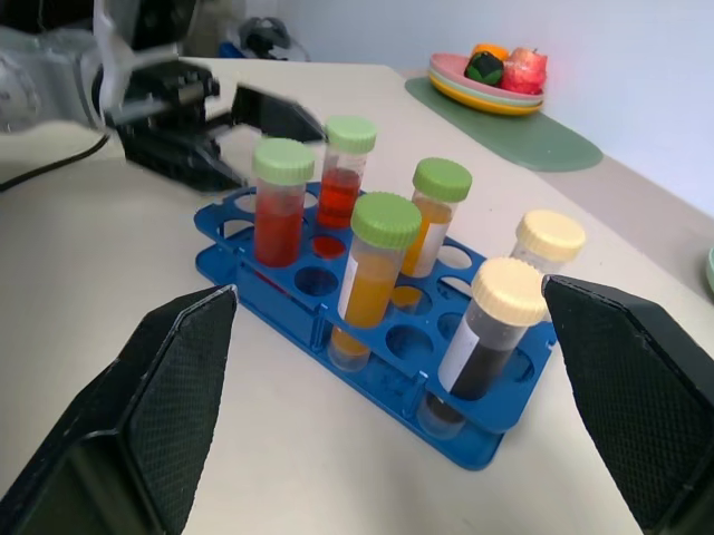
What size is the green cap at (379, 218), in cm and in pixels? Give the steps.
Actual size ≈ 3.2 cm
Edges: (353, 212), (419, 229)
Apparent size = √((419 - 353)² + (229 - 212)²) = 68 px
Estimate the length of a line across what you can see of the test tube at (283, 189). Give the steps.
Actual size ≈ 7.6 cm
Edges: (283, 139), (283, 266)
Apparent size = 266 - 139 = 127 px
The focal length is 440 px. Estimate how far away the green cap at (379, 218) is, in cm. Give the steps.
Distance from the camera = focal length · actual size / apparent size = 440 · 3.2 / 68 = 20.7 cm
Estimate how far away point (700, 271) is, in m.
0.443
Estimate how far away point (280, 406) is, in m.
0.247
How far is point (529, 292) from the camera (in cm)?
17.7
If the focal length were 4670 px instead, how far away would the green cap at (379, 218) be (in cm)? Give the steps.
Distance from the camera = focal length · actual size / apparent size = 4670 · 3.2 / 68 = 219.8 cm
